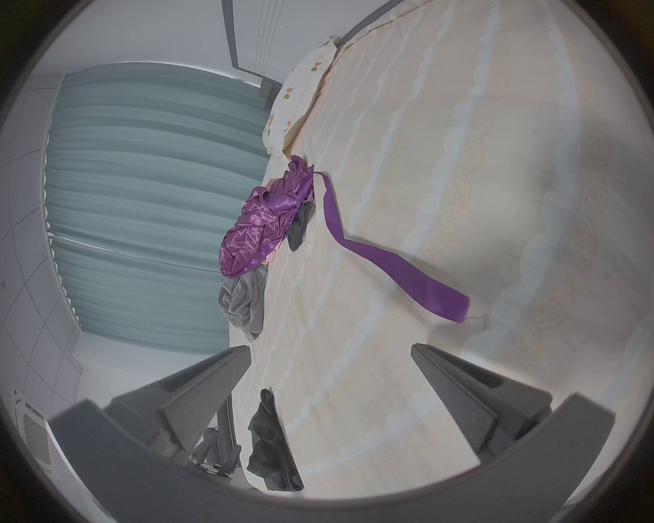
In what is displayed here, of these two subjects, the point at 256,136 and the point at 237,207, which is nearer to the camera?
the point at 256,136

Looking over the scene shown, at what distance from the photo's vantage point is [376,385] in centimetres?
11.9

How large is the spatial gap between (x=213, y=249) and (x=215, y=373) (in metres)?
1.783

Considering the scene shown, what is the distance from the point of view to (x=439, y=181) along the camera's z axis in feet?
0.345

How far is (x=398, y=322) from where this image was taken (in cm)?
11.8

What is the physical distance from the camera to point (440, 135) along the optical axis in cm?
10.4

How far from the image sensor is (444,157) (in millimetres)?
102

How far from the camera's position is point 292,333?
0.862 feet

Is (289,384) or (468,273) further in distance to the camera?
(289,384)

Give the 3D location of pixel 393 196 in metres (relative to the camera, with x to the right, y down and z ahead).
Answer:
(0.057, -0.055, 0.139)

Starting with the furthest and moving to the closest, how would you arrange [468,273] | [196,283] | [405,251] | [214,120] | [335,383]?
1. [196,283]
2. [214,120]
3. [335,383]
4. [405,251]
5. [468,273]

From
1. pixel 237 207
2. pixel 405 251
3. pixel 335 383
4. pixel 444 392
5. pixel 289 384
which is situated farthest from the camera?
pixel 237 207

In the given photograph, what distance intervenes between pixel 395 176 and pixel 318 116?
358 mm

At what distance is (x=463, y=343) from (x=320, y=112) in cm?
50.6

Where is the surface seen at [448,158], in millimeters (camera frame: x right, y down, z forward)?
(87, -74, 99)

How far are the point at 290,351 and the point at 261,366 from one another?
204mm

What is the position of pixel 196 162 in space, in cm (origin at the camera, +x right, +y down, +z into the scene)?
(-101.3, -77.2, 106.4)

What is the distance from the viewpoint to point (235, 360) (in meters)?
0.074

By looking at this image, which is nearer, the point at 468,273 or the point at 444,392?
the point at 444,392

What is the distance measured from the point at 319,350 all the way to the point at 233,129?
1.582 meters

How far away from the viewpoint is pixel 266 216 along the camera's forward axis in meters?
0.352

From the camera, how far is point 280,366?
28.7 centimetres

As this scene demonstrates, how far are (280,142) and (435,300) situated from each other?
22.99 inches
